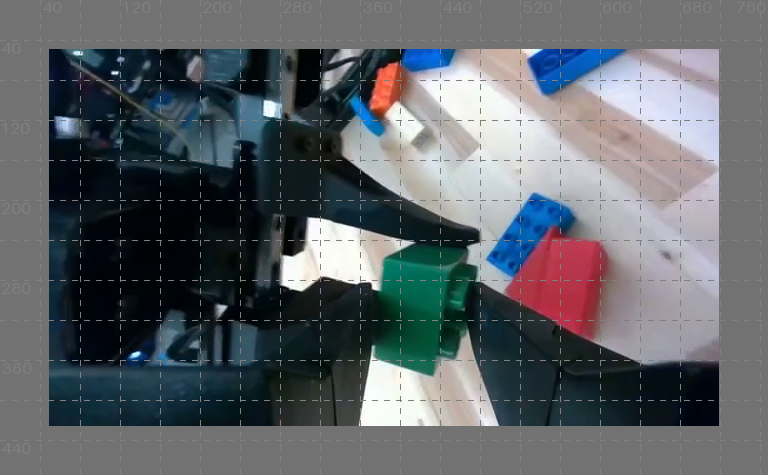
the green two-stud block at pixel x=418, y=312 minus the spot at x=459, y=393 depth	-16.0 centimetres
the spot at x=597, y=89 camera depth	27.3 centimetres
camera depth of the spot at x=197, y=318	14.0 centimetres
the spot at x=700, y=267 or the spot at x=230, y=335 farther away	the spot at x=700, y=267
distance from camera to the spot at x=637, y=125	24.4 centimetres
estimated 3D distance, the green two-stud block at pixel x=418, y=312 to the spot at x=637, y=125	24.7 centimetres
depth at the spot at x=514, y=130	31.2 centimetres
